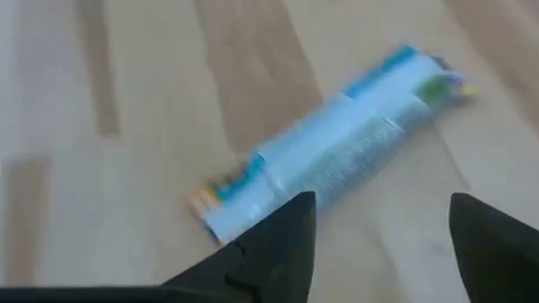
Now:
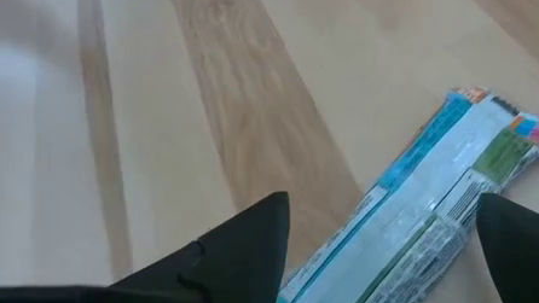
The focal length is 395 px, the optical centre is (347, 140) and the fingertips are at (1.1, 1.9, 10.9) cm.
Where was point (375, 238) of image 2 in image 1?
[338, 124]
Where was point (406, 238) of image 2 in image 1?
[361, 127]
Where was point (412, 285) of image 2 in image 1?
[361, 158]
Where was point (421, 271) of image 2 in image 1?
[368, 150]
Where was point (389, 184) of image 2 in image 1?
[350, 92]
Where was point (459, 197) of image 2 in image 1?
[401, 109]
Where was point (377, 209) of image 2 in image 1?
[342, 107]
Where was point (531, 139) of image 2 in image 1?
[455, 86]
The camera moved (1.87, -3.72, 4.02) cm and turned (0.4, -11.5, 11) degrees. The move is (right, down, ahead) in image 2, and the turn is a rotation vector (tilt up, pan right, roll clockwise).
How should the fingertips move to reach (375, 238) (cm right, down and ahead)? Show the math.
Same point in image 1: (338, 124)
Lens distortion: small
With the camera's turn undone = (338, 124) rotated by (-0.4, 11.5, -11) degrees = (415, 121)
Shift in y = 121 − 238 = -117 px
Pixels from centre = 121 − 140 = -19 px
Depth = (focal length × move down − pixels from centre × move ahead) / shift = (395 × (-3.72) − (-19) × 4.02) / (-117) = (-1469.4 − (-76.38)) / (-117) = -1393.02 / (-117) = 11.9 cm
Right of the camera = (x − centre x) × depth / focal length = (375 − 347) × 11.9 / 395 = 0.8 cm
Down from the camera = (y − centre y) × depth / focal length = (238 − 140) × 11.9 / 395 = 3.0 cm
Offset = (right, down, depth) − fingertips = (0.8, 3.0, 11.9) − (1.1, 1.9, 10.9) = (-0.3, 1.1, 1.0) cm
Between the fingers? maybe
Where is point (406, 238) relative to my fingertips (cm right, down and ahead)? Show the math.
Same point in image 1: (361, 127)
Lens distortion: small
With the camera's turn undone = (361, 127) rotated by (-0.4, 11.5, -11) degrees = (439, 119)
Shift in y = 119 − 238 = -119 px
Pixels from centre = 119 − 140 = -21 px
Depth = (focal length × move down − pixels from centre × move ahead) / shift = (395 × (-3.72) − (-21) × 4.02) / (-119) = (-1469.4 − (-84.42)) / (-119) = -1384.98 / (-119) = 11.6 cm
Right of the camera = (x − centre x) × depth / focal length = (406 − 347) × 11.6 / 395 = 1.7 cm
Down from the camera = (y − centre y) × depth / focal length = (238 − 140) × 11.6 / 395 = 2.9 cm
Offset = (right, down, depth) − fingertips = (1.7, 2.9, 11.6) − (1.1, 1.9, 10.9) = (0.6, 1.0, 0.7) cm
Between the fingers? maybe
